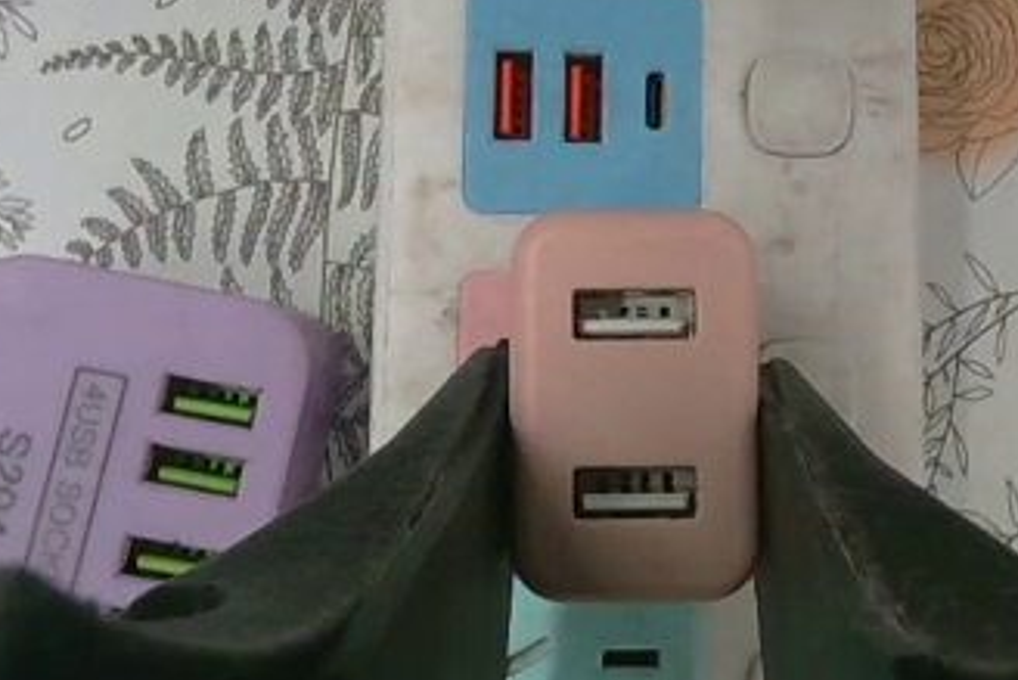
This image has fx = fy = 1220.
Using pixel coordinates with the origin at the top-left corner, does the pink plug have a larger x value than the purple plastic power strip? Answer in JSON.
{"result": "yes"}
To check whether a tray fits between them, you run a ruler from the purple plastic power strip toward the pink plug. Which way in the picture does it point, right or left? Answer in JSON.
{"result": "right"}
